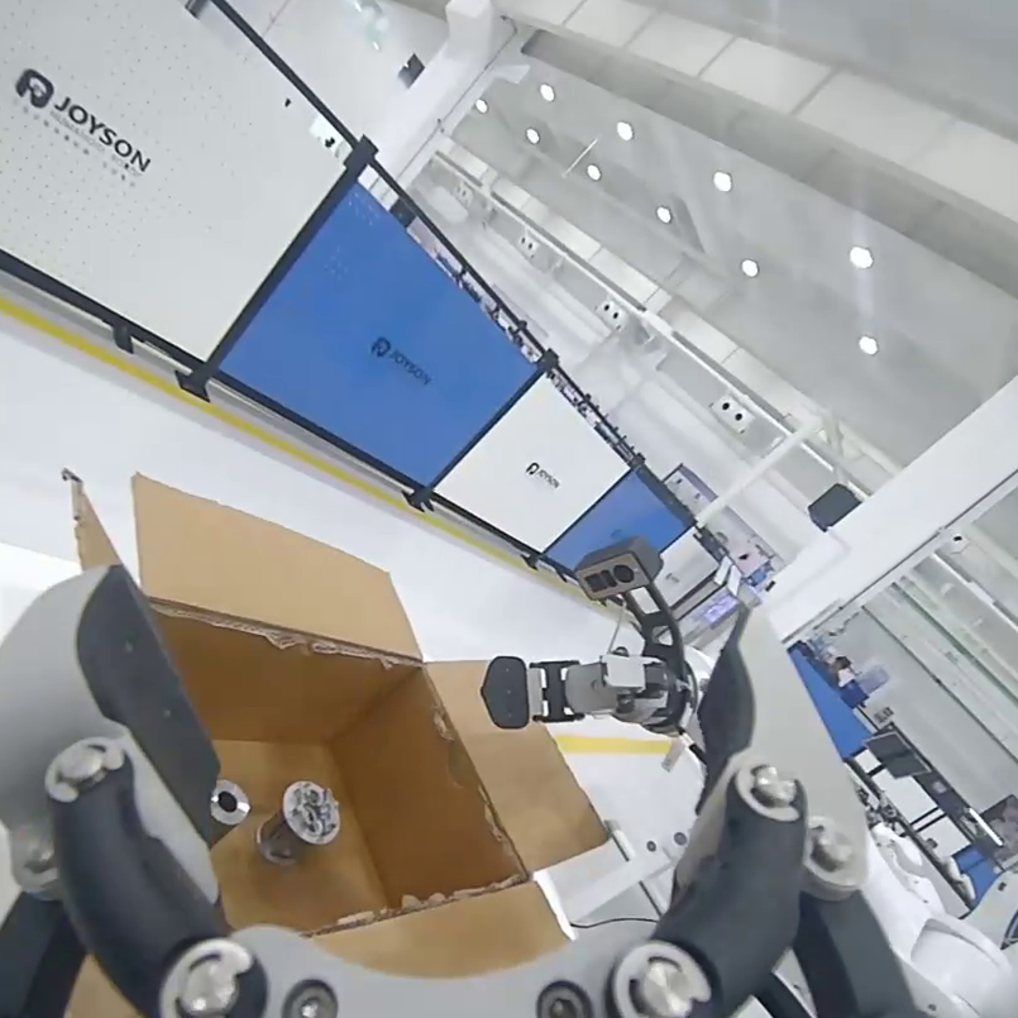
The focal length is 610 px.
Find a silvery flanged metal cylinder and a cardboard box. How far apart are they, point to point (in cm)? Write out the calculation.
Silvery flanged metal cylinder: pixel (307, 820), depth ≈ 51.5 cm
Cardboard box: pixel (291, 643), depth ≈ 50.6 cm
Offset in the image plane ≈ 15.4 cm
Depth offset = 51.5 - 50.6 = 0.9 cm
Distance = √(offset in the image plane² + depth offset²) = √(15.4² + 0.9²) = 15.4 cm
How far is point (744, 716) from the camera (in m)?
0.098
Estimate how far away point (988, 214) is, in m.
4.082
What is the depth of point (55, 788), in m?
0.075
